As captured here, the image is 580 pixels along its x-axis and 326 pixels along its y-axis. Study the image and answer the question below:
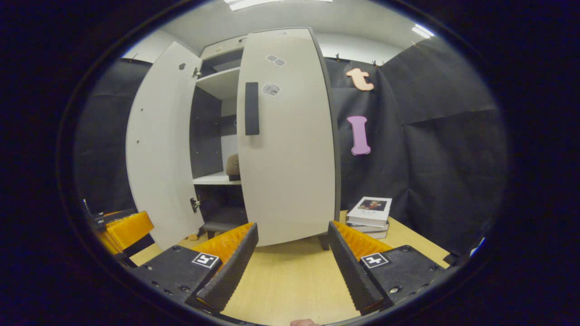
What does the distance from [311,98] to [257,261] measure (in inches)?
24.26

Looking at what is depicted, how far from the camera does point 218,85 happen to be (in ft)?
1.591

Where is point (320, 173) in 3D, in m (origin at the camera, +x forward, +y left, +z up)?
(0.400, -0.085, -0.023)

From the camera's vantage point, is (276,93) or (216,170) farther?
(216,170)

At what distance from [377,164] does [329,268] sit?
2.709 ft

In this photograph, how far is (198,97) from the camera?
0.454 m

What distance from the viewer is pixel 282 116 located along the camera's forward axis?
0.357 metres

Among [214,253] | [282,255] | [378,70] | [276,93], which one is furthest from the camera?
[378,70]

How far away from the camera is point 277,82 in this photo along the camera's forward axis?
33.9 centimetres

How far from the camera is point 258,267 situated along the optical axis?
1.156ft

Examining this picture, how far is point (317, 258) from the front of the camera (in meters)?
0.386

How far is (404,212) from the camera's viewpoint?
34.83 inches

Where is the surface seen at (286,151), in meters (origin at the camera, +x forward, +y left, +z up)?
(0.369, 0.011, 0.044)

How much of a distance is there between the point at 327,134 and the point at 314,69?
25.0 centimetres

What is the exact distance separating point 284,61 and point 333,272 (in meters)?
0.740

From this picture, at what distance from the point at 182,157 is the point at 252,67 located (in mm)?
390

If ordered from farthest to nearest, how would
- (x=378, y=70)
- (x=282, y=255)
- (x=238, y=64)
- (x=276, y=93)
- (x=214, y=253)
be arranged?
(x=378, y=70) > (x=238, y=64) > (x=282, y=255) > (x=276, y=93) > (x=214, y=253)

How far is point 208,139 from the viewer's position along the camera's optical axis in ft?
1.853

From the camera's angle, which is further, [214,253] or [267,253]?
[267,253]

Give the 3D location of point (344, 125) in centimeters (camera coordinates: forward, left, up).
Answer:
(85.3, -34.6, 30.1)

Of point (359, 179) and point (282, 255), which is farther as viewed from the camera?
point (359, 179)

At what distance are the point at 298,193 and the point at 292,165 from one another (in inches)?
3.41

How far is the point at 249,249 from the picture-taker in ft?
0.366
